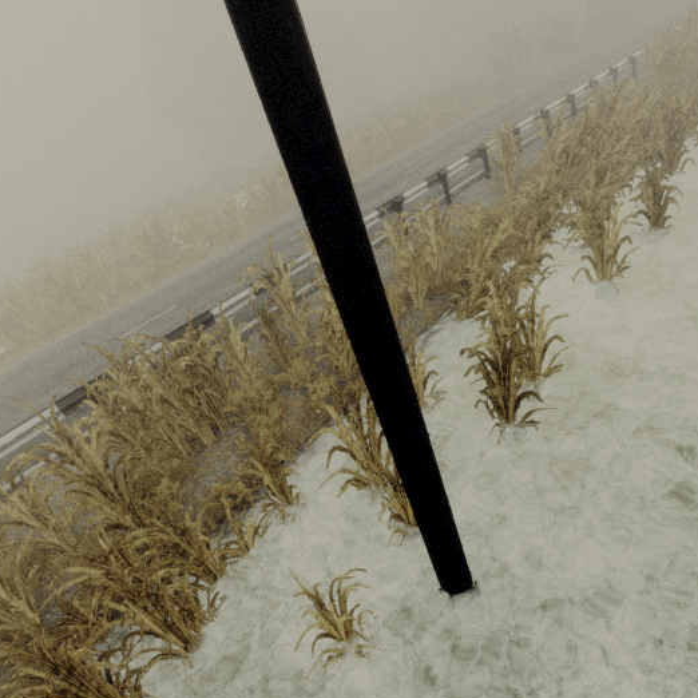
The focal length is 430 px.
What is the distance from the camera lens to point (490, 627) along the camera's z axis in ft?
12.2

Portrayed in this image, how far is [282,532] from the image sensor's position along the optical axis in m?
5.20

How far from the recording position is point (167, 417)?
584cm

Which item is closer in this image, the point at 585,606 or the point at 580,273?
the point at 585,606

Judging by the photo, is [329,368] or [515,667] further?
[329,368]

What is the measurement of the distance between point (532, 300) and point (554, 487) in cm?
212

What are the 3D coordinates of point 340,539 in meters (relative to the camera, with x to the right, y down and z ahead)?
(-0.10, 2.21, 4.92)

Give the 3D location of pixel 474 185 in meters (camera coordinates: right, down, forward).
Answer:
(3.79, -4.95, 12.97)

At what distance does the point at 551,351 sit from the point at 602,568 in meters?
3.58

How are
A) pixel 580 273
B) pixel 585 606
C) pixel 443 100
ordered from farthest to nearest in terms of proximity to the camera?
pixel 443 100
pixel 580 273
pixel 585 606

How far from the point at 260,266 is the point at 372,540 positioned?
4458 mm

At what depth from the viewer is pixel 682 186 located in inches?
400

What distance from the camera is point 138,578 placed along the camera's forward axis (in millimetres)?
4438

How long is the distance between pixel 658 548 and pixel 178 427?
556 cm

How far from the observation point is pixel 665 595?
3514 millimetres

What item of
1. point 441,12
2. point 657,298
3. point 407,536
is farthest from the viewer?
point 441,12

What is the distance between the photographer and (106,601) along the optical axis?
3.62m

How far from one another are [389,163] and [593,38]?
33.9 m

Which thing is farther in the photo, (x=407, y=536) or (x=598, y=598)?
(x=407, y=536)

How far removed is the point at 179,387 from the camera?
5.79 meters
